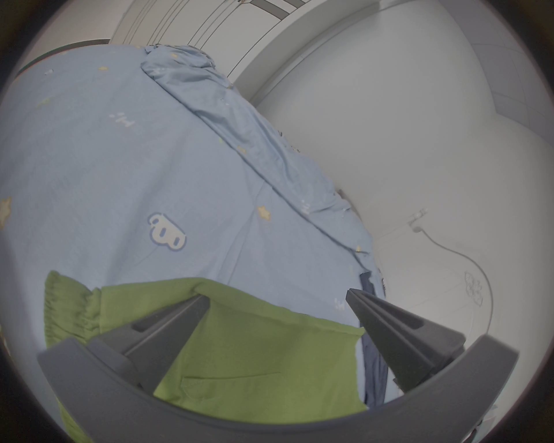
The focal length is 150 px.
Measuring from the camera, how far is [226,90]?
16.45 inches

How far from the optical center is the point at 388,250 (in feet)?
3.205

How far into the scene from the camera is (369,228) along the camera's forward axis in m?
1.267

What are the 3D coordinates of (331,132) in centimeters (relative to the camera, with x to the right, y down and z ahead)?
(49.0, -78.4, 115.6)

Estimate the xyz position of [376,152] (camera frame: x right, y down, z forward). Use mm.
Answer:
(945, -650, 1165)

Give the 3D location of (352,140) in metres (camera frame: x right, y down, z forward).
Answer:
(0.690, -0.727, 1.158)

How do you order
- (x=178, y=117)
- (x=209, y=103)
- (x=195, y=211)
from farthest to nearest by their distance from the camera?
(x=209, y=103) → (x=178, y=117) → (x=195, y=211)

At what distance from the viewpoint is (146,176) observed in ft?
0.512

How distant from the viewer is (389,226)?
1.097 meters

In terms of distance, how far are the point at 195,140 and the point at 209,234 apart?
8.35 inches

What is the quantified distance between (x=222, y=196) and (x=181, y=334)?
218 mm

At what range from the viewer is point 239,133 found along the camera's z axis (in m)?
0.360

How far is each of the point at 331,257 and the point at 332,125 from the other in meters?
1.200

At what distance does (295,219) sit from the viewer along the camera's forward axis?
0.399 meters

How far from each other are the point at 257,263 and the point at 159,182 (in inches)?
7.39

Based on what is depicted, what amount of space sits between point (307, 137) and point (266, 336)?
143.1cm

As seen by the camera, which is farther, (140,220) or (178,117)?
(178,117)

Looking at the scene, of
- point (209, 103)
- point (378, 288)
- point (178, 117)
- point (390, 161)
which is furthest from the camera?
point (390, 161)

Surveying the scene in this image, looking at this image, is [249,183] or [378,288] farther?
[378,288]

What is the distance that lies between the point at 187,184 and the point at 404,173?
1.842 metres

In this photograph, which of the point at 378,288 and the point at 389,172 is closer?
the point at 378,288

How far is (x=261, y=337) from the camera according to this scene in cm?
14.9

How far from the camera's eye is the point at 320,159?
1334 mm
